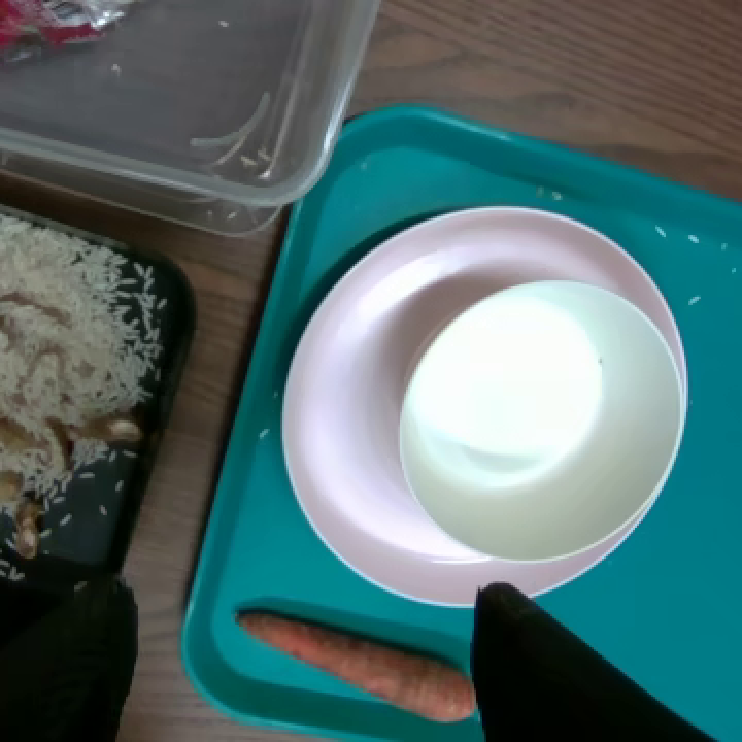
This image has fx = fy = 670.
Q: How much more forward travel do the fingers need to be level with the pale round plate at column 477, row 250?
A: 21.5cm
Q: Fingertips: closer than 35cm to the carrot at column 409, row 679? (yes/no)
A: yes
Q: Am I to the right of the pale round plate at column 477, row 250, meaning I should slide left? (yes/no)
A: no
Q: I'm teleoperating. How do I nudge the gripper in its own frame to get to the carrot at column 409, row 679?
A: right: 5.0cm / down: 20.6cm / forward: 15.6cm
